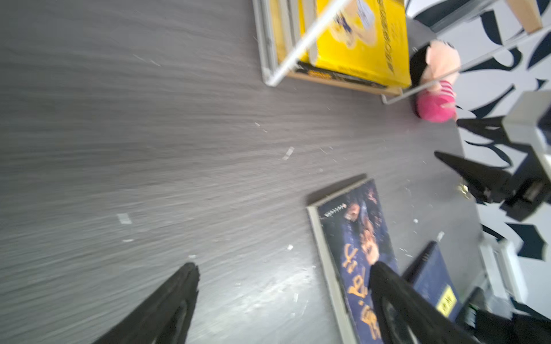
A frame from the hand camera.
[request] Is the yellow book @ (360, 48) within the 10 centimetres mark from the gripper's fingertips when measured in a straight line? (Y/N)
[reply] N
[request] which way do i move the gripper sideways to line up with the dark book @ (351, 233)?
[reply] right
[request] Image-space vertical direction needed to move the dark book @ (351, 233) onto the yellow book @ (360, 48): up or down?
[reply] up
